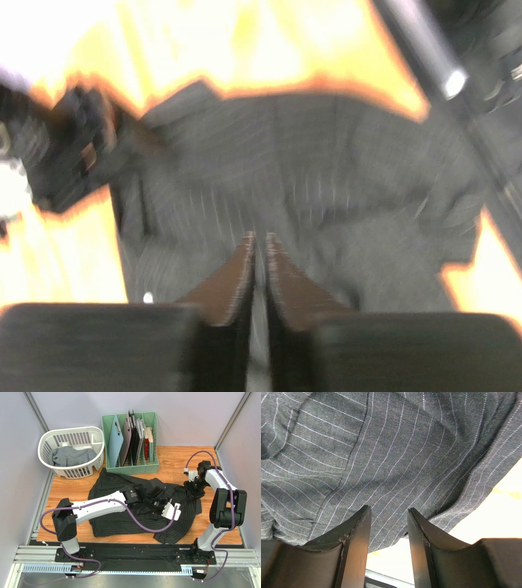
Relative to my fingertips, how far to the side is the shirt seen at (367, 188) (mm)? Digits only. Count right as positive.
93

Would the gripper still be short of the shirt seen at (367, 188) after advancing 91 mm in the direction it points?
yes

